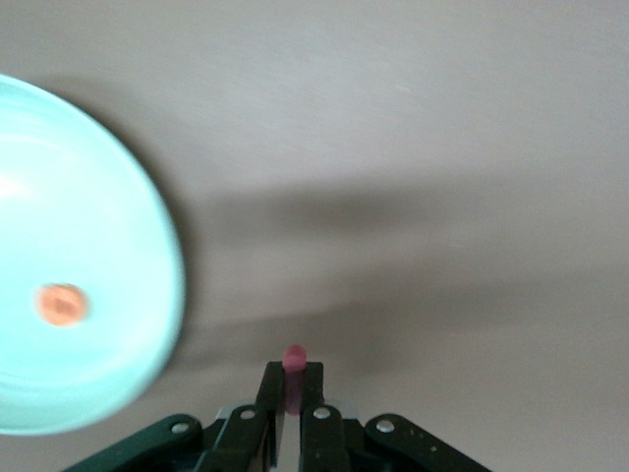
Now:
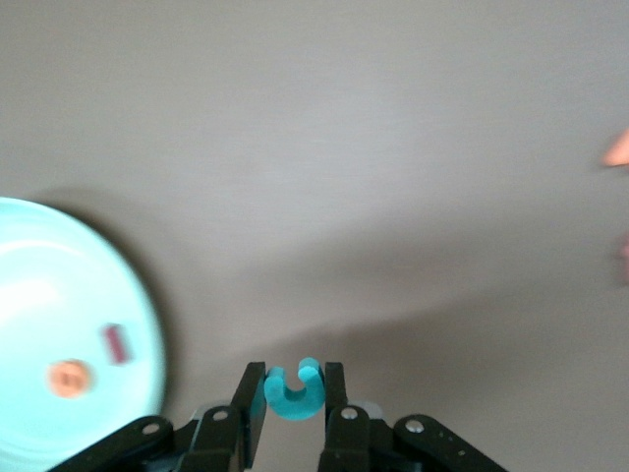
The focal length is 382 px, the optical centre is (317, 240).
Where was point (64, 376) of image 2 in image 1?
[56, 301]
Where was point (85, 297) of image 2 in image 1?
[91, 215]
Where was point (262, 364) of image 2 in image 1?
on the gripper
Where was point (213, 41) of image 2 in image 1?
out of view
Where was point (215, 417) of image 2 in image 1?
on the gripper
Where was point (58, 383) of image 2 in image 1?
[49, 308]
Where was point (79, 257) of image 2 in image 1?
[87, 166]
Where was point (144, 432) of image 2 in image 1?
on the gripper
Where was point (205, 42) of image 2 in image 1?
out of view
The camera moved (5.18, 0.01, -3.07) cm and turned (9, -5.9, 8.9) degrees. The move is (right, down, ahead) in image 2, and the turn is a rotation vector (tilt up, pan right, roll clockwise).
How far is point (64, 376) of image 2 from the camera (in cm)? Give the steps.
Match in image 1: (56, 301)
Lens distortion: small
Corrected for the turn = (56, 301) rotated by (-9, 5.9, -8.9) degrees = (117, 395)
Disparity in x = 117 − 64 = 53 px
Pixels from centre = 117 − 317 = -200 px
Depth = (focal length × move right − pixels from centre × move ahead) ÷ disparity = (382 × 5.18 − (-200) × (-3.07)) ÷ 53 = (1978.76 − 614) ÷ 53 = 1364.76 ÷ 53 = 25.8 cm
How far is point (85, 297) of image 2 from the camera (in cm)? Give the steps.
Match in image 1: (91, 215)
Lens distortion: small
Corrected for the turn = (91, 215) rotated by (-9, 5.9, -8.9) degrees = (143, 306)
Disparity in x = 143 − 85 = 58 px
Pixels from centre = 143 − 317 = -174 px
Depth = (focal length × move right − pixels from centre × move ahead) ÷ disparity = (382 × 5.18 − (-174) × (-3.07)) ÷ 58 = (1978.76 − 534.18) ÷ 58 = 1444.58 ÷ 58 = 24.9 cm
